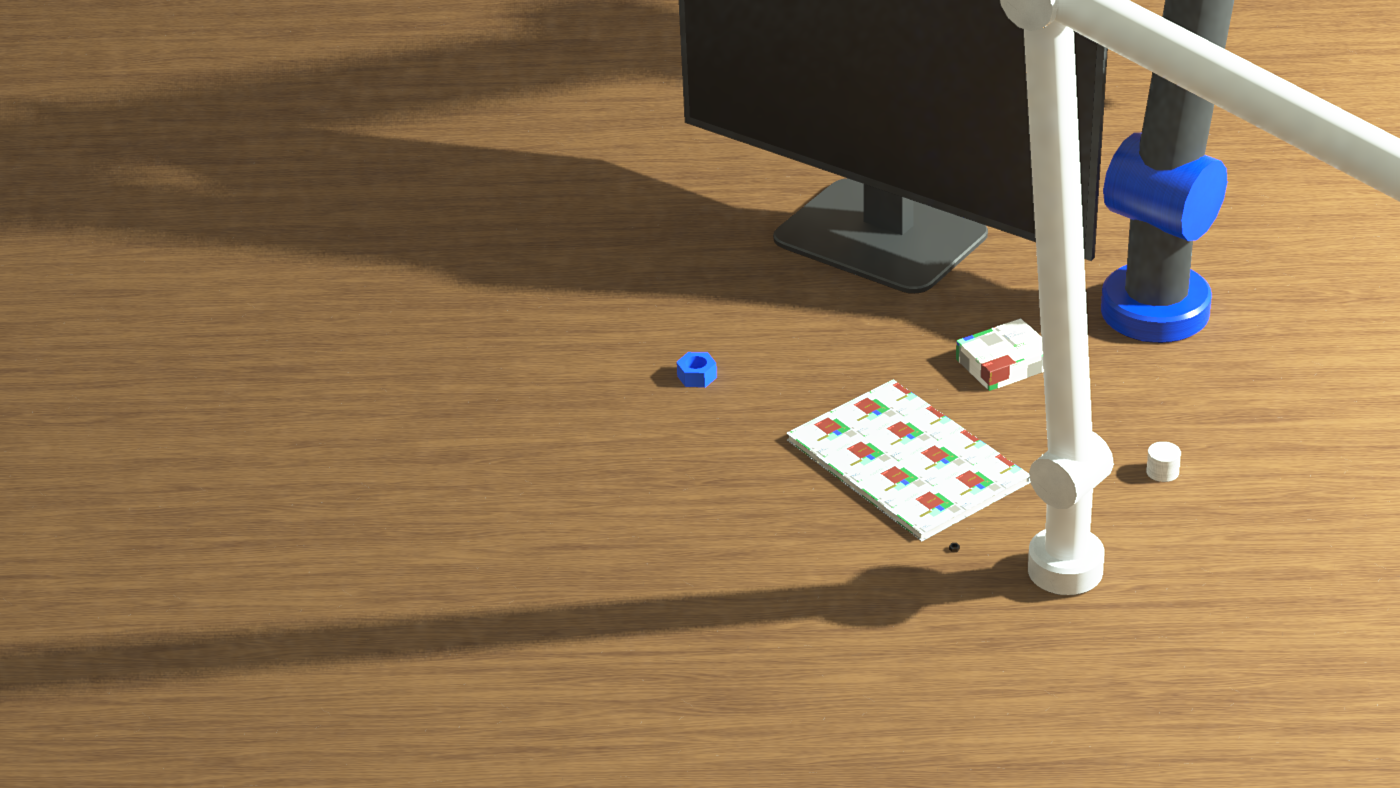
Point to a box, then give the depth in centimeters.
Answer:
[1002,354], 287.7 centimeters

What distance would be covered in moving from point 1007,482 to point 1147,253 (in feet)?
1.14

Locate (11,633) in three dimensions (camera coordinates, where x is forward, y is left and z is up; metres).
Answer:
(2.607, 0.691, -0.241)

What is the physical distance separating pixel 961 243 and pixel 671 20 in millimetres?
692

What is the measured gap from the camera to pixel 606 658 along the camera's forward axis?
254.2cm

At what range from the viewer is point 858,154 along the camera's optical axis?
10.072 ft

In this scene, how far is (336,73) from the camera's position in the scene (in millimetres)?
3499

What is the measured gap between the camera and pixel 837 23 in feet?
9.79

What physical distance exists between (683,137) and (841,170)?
0.998ft

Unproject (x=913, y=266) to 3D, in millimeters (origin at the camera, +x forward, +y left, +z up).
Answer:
(3054, -251, 150)

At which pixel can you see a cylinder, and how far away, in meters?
(1163,461), 2.712 meters

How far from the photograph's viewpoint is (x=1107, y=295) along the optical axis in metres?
2.95

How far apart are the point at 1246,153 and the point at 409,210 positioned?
3.432 feet

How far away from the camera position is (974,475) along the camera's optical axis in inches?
107.64

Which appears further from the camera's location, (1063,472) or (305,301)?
(305,301)

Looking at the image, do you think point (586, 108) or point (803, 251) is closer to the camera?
point (803, 251)

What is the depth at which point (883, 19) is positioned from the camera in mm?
2940

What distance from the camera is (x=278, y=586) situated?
264.9cm

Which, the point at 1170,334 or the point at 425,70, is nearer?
the point at 1170,334
